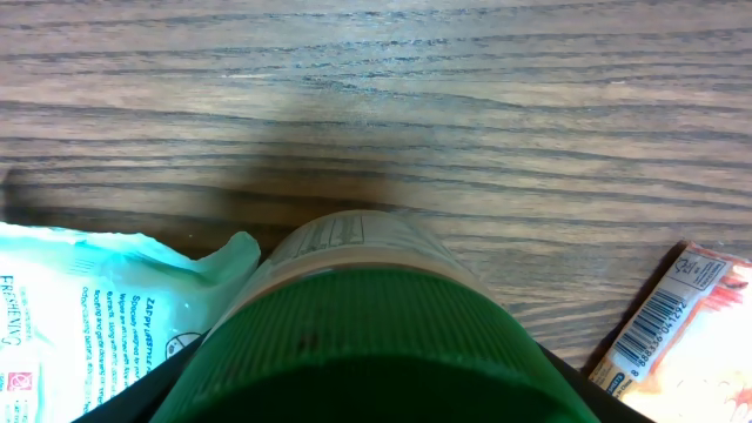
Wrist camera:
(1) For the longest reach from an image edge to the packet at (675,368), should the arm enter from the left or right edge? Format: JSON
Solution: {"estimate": "left"}
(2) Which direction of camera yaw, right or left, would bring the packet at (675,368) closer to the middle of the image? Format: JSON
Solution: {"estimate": "right"}
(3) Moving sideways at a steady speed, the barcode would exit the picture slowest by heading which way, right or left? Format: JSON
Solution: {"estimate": "left"}
